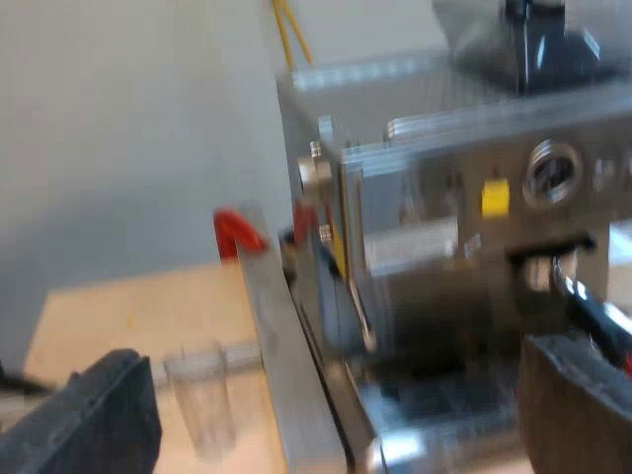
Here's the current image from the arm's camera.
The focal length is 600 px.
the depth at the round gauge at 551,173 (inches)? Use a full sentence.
The round gauge at 551,173 has a depth from the camera of 16.7 inches.
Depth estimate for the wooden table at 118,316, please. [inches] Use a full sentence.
Relative to the camera, the wooden table at 118,316 sits at a depth of 31.5 inches.
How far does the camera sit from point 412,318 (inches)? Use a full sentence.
Point 412,318 is at a depth of 23.7 inches.
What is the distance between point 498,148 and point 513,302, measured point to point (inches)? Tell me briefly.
Straight-line distance, point 498,148 to point 513,302: 10.1 inches.
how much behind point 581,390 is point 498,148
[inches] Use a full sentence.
Behind point 581,390, at a greater camera distance, sits point 498,148, by 12.5 inches.
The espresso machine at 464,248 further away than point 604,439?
Yep
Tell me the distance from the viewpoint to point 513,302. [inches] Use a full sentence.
Relative to the camera, point 513,302 sits at a depth of 24.2 inches.
